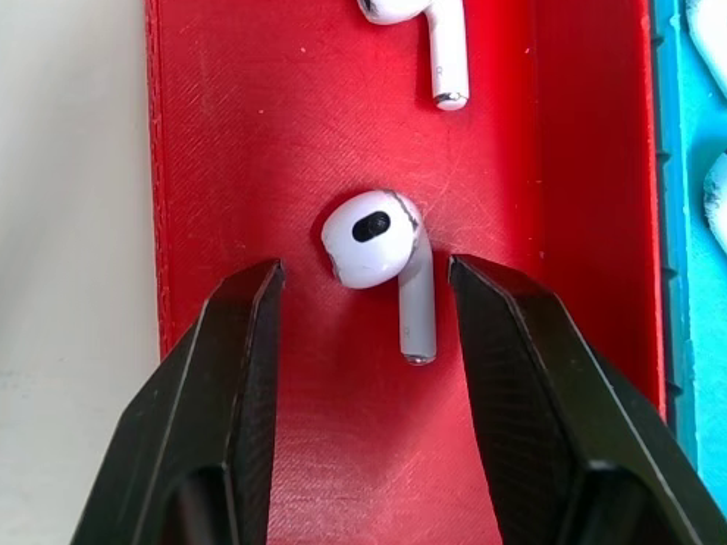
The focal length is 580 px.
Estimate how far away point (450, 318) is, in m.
0.108
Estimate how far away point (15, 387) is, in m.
0.107
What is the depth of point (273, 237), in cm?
10.6
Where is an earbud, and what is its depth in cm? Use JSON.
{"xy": [376, 241], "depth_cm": 9.6}
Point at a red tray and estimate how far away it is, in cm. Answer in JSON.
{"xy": [291, 105], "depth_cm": 10.7}
